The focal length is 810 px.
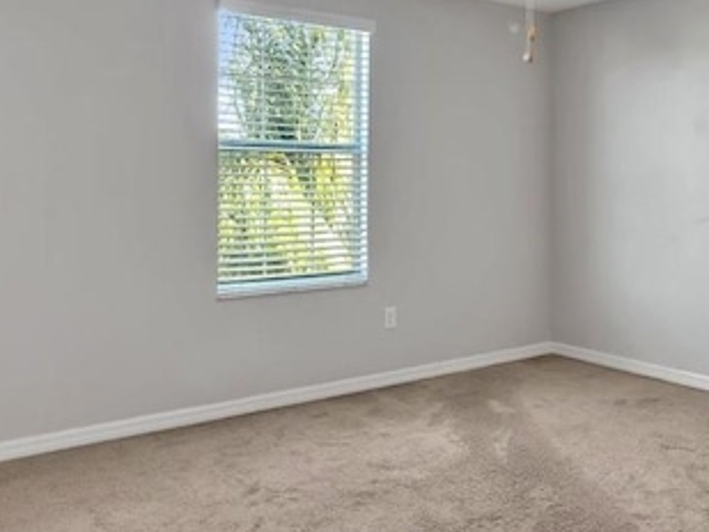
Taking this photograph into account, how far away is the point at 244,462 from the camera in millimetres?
3820

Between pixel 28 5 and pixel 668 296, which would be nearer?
pixel 28 5

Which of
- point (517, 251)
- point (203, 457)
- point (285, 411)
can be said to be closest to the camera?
point (203, 457)

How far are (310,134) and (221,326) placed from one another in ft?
3.86

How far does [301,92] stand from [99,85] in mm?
1084

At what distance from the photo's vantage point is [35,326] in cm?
407

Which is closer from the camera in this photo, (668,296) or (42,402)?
(42,402)

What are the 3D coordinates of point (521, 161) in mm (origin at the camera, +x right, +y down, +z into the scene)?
(1173, -730, 5555)

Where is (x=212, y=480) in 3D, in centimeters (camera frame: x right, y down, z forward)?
(-57, 88, 361)

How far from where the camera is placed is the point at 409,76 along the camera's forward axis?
501 centimetres

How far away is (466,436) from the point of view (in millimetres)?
4019

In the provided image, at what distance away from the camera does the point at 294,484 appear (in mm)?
3504

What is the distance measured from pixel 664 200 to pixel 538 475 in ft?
7.34

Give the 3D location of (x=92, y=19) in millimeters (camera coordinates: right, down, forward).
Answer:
(-1232, -1191, 4066)

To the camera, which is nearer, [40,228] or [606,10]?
[40,228]

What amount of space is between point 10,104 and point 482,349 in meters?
3.15

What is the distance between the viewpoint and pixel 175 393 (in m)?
4.44

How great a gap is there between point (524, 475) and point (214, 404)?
1799mm

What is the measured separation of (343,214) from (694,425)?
2.29 meters

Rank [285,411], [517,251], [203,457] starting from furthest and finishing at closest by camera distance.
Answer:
[517,251], [285,411], [203,457]

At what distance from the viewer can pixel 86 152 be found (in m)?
4.11

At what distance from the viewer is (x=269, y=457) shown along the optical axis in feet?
12.7

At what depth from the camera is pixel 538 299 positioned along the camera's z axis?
5732mm
